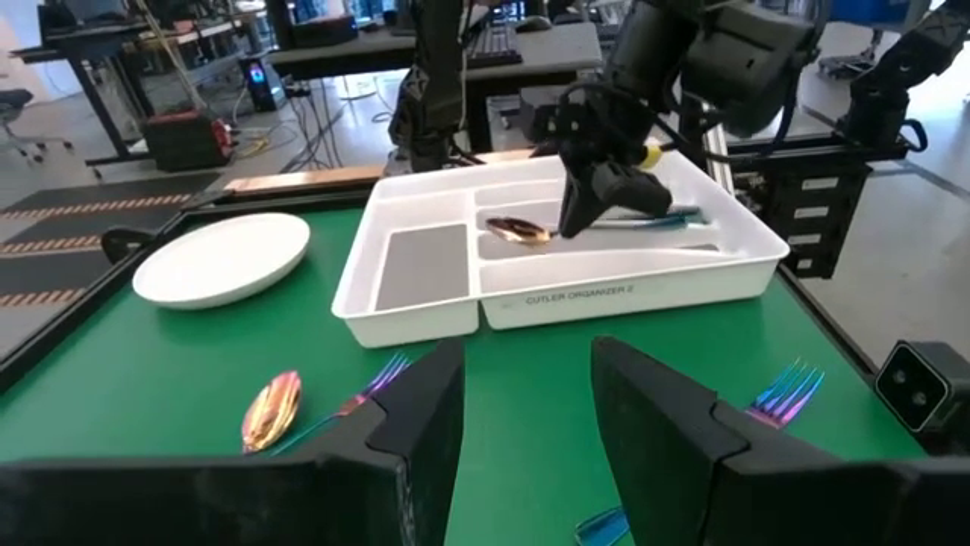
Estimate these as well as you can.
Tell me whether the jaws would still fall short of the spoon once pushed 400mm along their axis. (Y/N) N
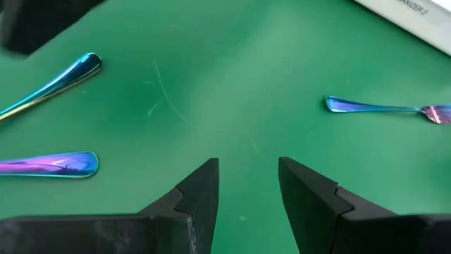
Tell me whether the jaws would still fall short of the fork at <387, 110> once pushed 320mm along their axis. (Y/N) N
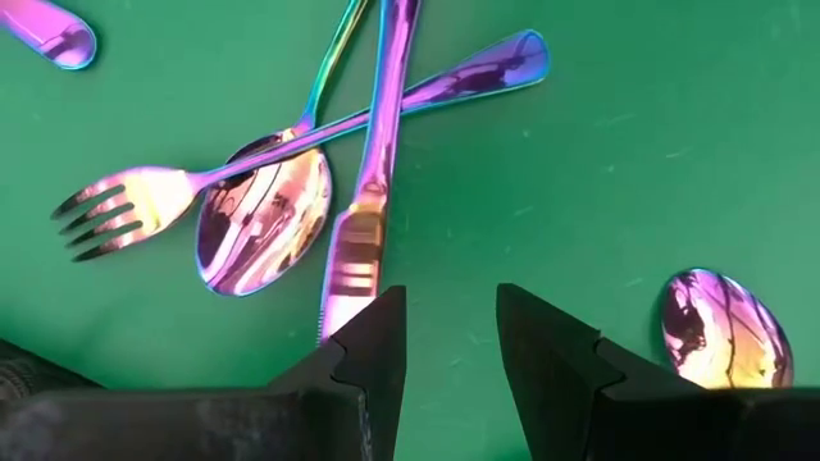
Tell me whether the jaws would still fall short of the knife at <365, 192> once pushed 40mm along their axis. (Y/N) Y
